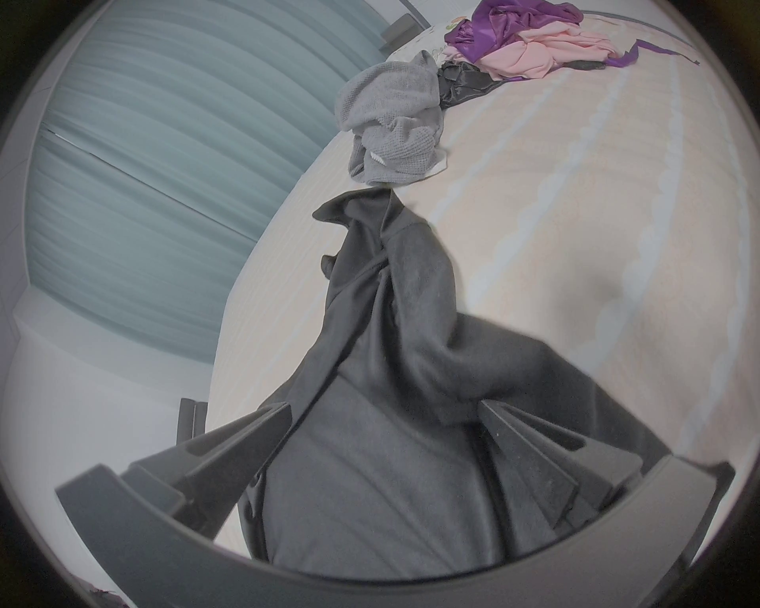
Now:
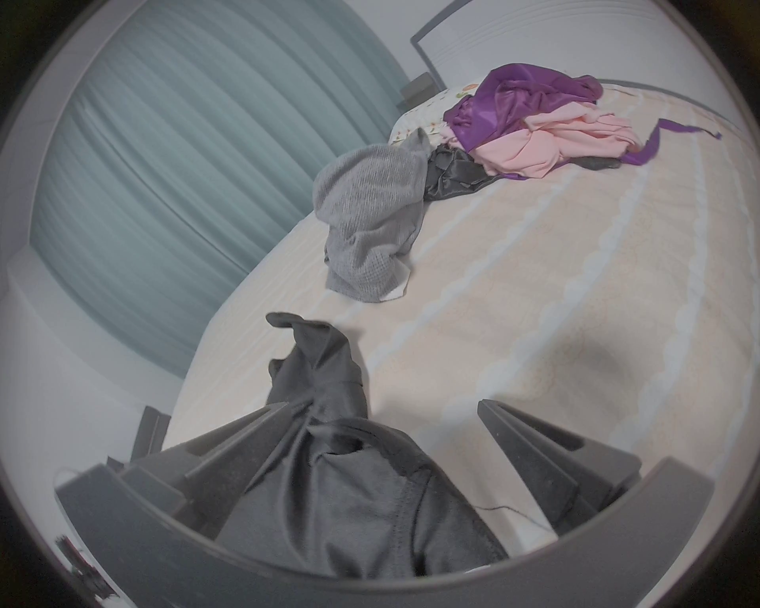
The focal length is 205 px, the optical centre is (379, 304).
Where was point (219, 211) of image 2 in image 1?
[218, 187]
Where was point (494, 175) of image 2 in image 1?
[500, 80]
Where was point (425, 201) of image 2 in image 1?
[441, 107]
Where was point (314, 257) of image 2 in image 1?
[335, 186]
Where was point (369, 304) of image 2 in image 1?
[414, 183]
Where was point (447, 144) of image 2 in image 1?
[451, 60]
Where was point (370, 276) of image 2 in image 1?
[417, 148]
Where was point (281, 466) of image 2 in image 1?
[359, 335]
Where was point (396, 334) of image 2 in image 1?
[451, 190]
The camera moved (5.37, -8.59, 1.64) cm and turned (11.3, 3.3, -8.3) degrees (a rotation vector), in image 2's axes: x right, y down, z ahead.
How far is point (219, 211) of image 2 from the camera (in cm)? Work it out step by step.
Same point in image 1: (218, 187)
Lens distortion: too large to triangulate
Estimated depth ≈ 103.3 cm
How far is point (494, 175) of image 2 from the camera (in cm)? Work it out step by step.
Same point in image 1: (500, 80)
Lens distortion: too large to triangulate
Estimated depth ≈ 22.8 cm
